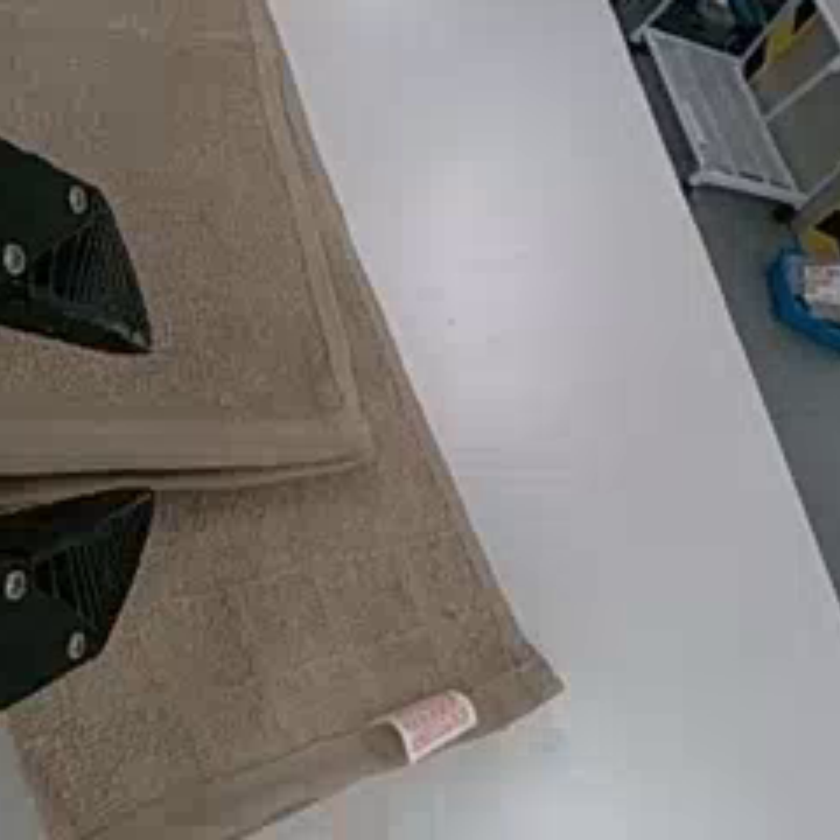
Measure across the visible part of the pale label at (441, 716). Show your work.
Actual span: about 2.4 cm
Endpoints: (401, 739), (468, 701)
Span in pixels = sqrt((468 - 401)^2 + (739 - 701)^2) = 77 px
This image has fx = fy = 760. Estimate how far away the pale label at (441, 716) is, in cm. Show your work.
Depth = focal length * actual span / span in pixels = 760 * 2.4 / 77 = 23.7 cm
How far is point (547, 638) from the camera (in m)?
0.294
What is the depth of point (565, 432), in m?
0.344
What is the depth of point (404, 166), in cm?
37.6
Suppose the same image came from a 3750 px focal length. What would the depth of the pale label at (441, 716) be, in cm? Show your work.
Depth = focal length * actual span / span in pixels = 3750 * 2.4 / 77 = 116.9 cm
